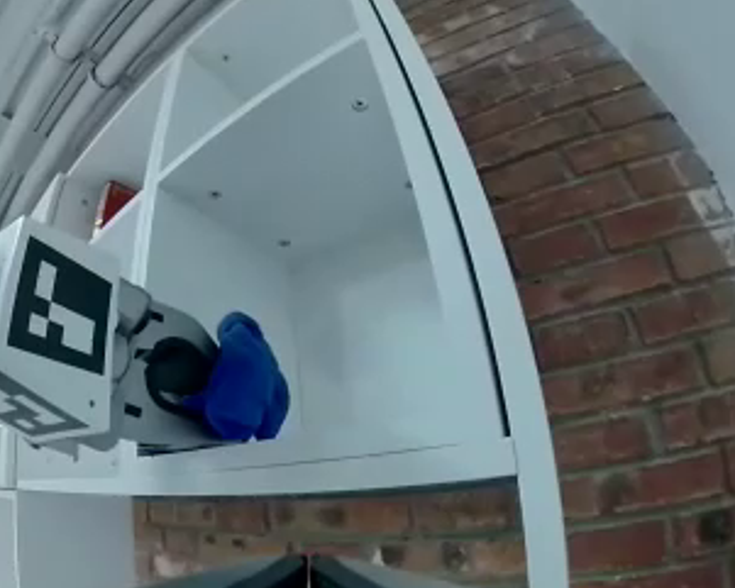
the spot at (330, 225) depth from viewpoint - 492 mm
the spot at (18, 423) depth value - 125 mm
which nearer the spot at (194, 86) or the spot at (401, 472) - the spot at (401, 472)
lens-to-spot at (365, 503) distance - 444 mm
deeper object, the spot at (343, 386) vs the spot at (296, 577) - the spot at (343, 386)
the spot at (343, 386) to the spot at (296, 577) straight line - 377 mm
